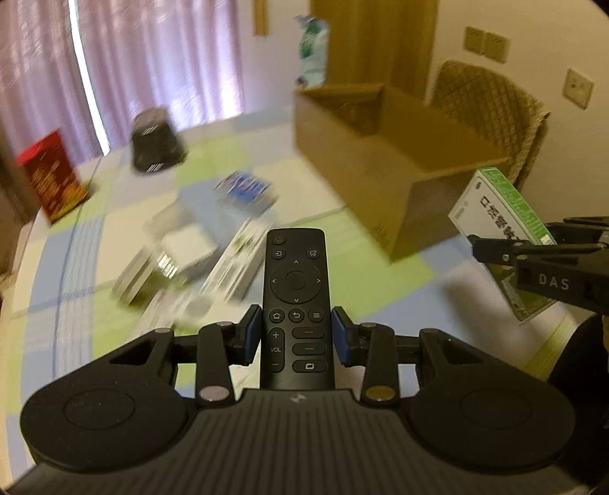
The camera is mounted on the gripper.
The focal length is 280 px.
the surface at (279, 86) to the surface at (196, 42) straight line: 63.3 centimetres.
distance from camera to the surface at (379, 269): 35.1 centimetres.
the surface at (510, 319) depth value: 28.3 centimetres.
depth to the surface at (467, 117): 72.4 centimetres.
farther from lens, the surface at (196, 42) or the surface at (279, 86): The surface at (196, 42).
